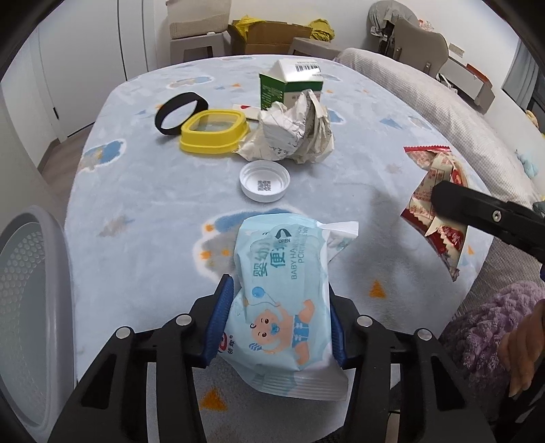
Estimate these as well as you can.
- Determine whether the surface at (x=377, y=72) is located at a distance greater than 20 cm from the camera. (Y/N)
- Y
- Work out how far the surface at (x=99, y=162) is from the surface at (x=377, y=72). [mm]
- Straight line: 741 mm.
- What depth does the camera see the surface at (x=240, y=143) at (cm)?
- Depth: 17.9 cm.
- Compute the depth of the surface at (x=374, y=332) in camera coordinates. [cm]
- Roughly 6.8 cm from the viewpoint.
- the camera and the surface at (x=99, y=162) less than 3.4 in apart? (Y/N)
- N
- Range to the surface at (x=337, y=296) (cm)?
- I'd say 9.5 cm.
